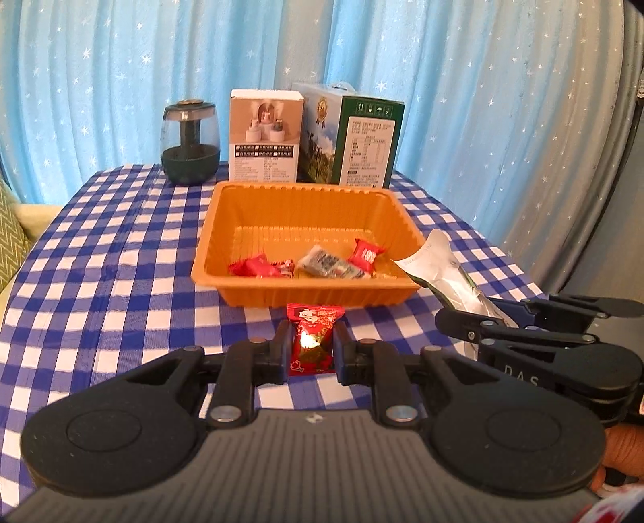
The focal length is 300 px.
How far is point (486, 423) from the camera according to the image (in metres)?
0.05

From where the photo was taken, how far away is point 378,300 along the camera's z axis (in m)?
0.34

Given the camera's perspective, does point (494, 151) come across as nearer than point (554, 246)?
Yes

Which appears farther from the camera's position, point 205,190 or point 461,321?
point 205,190

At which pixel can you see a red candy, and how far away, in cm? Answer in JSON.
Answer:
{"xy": [313, 335], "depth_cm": 14.2}

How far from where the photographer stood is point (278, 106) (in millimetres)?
487

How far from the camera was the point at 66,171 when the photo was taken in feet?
2.65

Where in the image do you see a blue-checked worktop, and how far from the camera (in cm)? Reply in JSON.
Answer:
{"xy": [100, 261], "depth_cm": 34.4}

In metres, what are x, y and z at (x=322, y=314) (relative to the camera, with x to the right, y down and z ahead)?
(0.005, 0.031, 0.153)

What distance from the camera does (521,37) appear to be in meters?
0.55

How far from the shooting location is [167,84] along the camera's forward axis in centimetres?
66.7

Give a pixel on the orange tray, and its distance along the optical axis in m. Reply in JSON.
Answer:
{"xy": [248, 226], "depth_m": 0.445}

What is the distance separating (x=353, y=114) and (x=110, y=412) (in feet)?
1.62

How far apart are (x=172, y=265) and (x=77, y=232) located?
0.714ft

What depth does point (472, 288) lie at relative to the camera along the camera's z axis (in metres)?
0.20

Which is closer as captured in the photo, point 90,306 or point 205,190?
point 90,306

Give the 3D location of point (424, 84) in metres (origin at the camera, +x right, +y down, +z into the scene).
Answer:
(0.327, -0.504, 0.743)

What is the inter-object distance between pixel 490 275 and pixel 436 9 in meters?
0.75

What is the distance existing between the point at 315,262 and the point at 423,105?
699 mm

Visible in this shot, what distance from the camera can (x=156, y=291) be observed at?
1.064ft
